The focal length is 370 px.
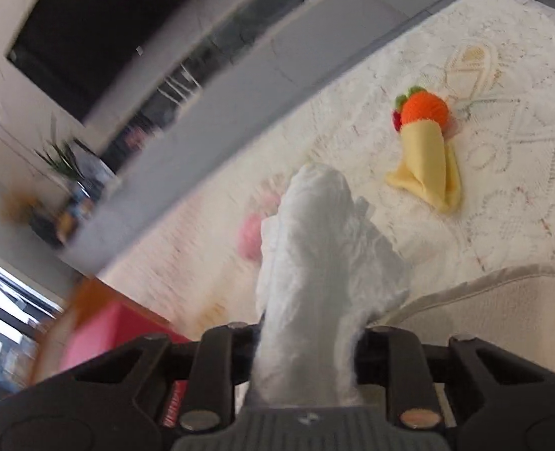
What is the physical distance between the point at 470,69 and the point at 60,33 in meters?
1.96

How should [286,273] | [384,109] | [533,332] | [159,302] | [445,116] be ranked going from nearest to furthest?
[286,273]
[533,332]
[445,116]
[384,109]
[159,302]

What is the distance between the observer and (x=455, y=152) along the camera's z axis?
0.26 metres

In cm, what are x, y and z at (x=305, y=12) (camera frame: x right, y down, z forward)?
(9.9, -87.5, 138.0)

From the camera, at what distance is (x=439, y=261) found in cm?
22.5

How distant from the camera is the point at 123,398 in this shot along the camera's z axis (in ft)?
0.20

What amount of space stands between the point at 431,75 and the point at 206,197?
0.36 meters

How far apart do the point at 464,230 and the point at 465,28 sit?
0.27 meters

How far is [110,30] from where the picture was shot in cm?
152.9

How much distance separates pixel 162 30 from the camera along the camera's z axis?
1640mm

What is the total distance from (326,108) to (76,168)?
206.7cm

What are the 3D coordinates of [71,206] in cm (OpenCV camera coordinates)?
(-139.6, -12.0, 227.5)

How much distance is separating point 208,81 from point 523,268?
1.77 metres

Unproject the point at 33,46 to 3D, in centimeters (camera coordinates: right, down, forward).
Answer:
(-132.2, -93.2, 153.3)

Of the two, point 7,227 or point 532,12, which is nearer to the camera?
point 532,12

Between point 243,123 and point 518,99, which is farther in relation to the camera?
point 243,123

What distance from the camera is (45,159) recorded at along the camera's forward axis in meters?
2.04

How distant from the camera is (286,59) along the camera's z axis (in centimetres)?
152.6

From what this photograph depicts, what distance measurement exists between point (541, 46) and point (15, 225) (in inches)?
117.60

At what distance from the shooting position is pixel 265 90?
1.63 metres

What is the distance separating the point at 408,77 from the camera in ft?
1.19

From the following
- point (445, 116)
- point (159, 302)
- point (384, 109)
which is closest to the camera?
point (445, 116)

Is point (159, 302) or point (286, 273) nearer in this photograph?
point (286, 273)
